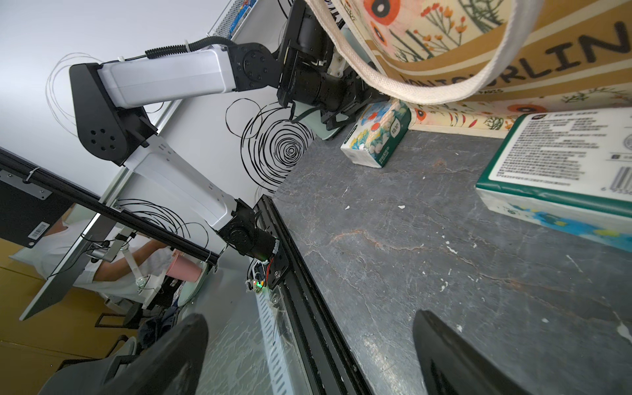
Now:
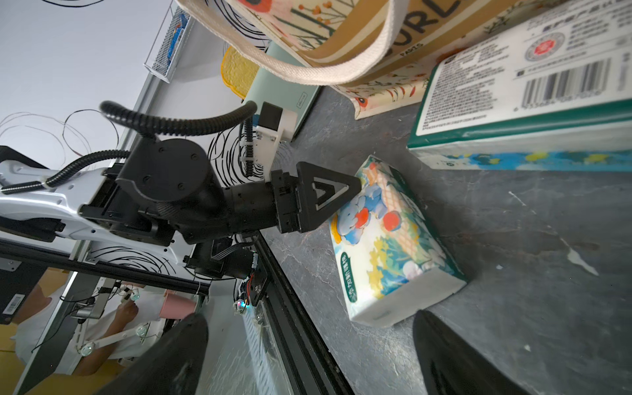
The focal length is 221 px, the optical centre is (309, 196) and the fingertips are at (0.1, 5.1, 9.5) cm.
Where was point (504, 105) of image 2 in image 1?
[591, 181]
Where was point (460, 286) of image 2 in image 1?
[501, 326]
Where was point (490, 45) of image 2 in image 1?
[587, 118]
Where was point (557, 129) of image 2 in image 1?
out of view
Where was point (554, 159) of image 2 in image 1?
[623, 240]
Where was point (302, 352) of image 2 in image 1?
[321, 344]
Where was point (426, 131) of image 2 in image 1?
[500, 178]
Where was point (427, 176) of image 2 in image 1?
[481, 216]
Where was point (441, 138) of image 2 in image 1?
[515, 189]
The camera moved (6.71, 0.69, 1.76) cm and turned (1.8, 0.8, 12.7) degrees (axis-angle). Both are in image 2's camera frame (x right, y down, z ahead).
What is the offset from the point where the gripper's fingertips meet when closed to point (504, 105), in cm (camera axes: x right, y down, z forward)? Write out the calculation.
Same point in image 1: (591, 181)
Lens distortion: small
Corrected for the turn = (591, 181) rotated by (-1.8, -0.8, -12.7) degrees = (572, 128)
Disparity in x = 572 - 504 = 68 px
Pixels from centre = 572 - 309 = 263 px
Depth = (focal length * move right - pixels from centre * move ahead) / disparity = (221 * 6.71 - 263 * 1.76) / 68 = (1482.91 - 462.88) / 68 = 1020.03 / 68 = 15.0 cm
Right of the camera ~ 13.3 cm
Down from the camera ~ -5.8 cm
Offset = (right, down, depth) - fingertips = (13.3, -5.8, 15.0) - (0.1, 5.1, 9.5) = (13.2, -10.9, 5.5) cm
Is that point where the fingertips would close? no
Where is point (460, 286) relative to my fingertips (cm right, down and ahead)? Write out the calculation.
Same point in image 1: (501, 326)
Lens distortion: small
Corrected for the turn = (501, 326) rotated by (-1.8, -0.8, -12.7) degrees = (523, 288)
Disparity in x = 523 - 460 = 63 px
Pixels from centre = 523 - 309 = 214 px
Depth = (focal length * move right - pixels from centre * move ahead) / disparity = (221 * 6.71 - 214 * 1.76) / 63 = (1482.91 - 376.64) / 63 = 1106.27 / 63 = 17.6 cm
Right of the camera ~ 12.1 cm
Down from the camera ~ 6.6 cm
Offset = (right, down, depth) - fingertips = (12.1, 6.6, 17.6) - (0.1, 5.1, 9.5) = (12.0, 1.5, 8.1) cm
Is that point where the fingertips would close? no
